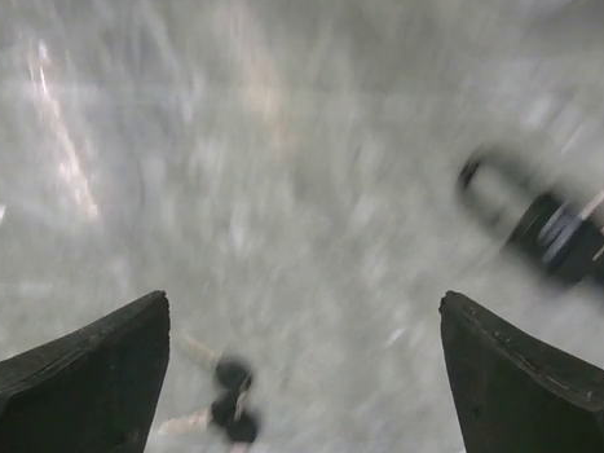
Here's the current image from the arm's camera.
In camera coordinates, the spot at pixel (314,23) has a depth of 13.6 inches.
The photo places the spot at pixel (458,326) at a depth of 5.1 inches.
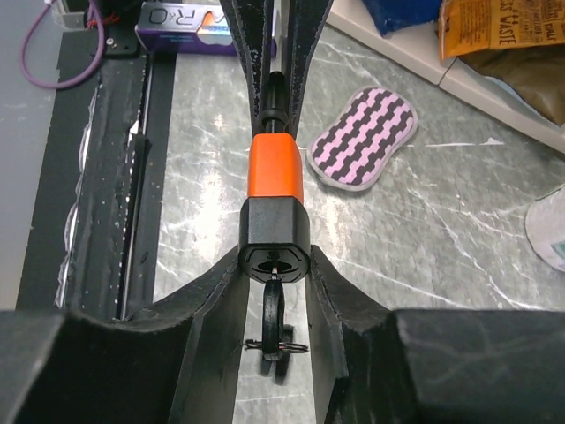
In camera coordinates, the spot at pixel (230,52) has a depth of 18.9 inches.
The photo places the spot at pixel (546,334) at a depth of 1.3 inches.
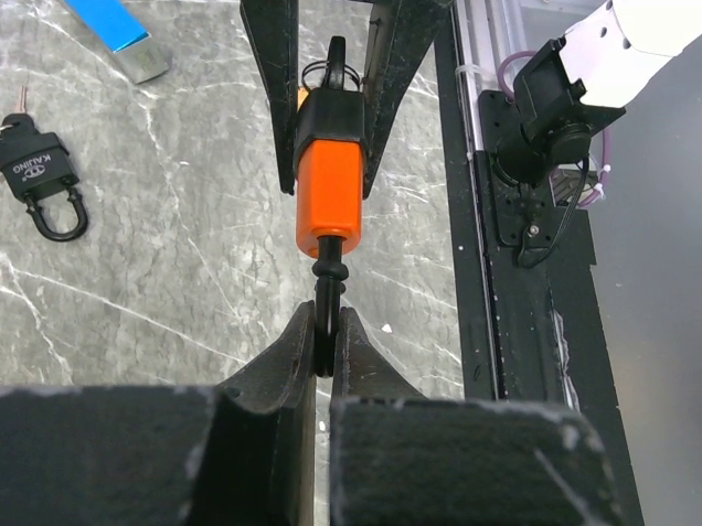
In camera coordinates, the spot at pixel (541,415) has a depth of 1.3 inches.
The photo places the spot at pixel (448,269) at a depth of 17.4 inches.
